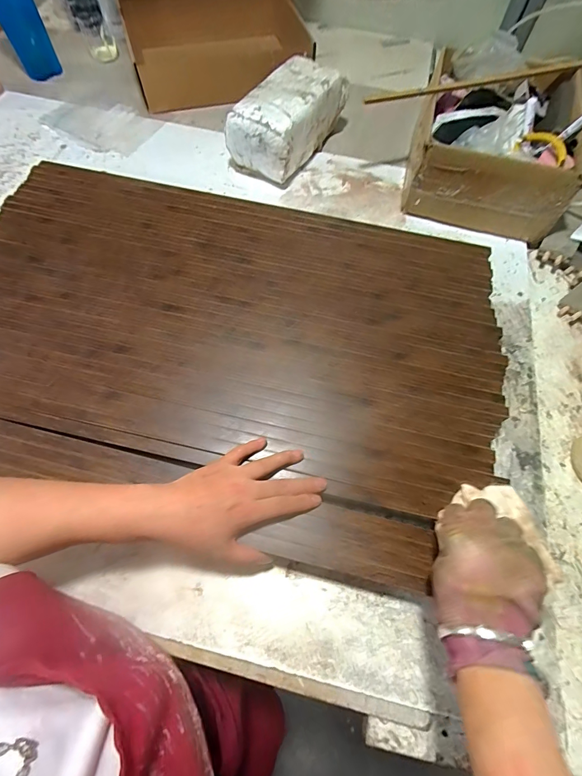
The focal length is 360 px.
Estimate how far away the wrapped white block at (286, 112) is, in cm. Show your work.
Endpoints: (237, 166), (335, 69)
Real size ≈ 25.1 cm
Size in pixels = √((335 - 237)² + (166 - 69)²) = 138 px
Distance from the camera = focal length × real size / size in pixels = 360 × 25.1 / 138 = 65.5 cm
